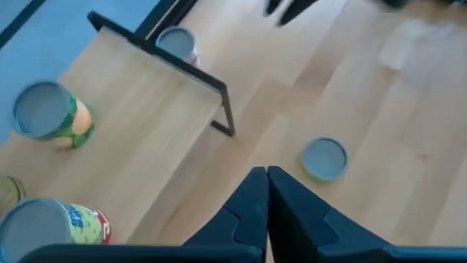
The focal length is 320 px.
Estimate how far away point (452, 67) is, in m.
0.547
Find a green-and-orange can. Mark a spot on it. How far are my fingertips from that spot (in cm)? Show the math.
Where the fingertips would meet: at (263, 181), depth ≈ 11.0 cm
Green-and-orange can: at (54, 120), depth ≈ 33.3 cm
Ahead = object depth - fingertip depth = 33.3 - 11.0 = 22.3 cm
Right of the fingertips ≈ -19.6 cm
Down from the fingertips ≈ -2.3 cm
Total distance = √(ahead² + right² + down²) = √(22.3² + (-19.6)² + (-2.3)²) = 29.8 cm
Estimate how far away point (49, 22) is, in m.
1.699
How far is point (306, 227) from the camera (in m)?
0.065
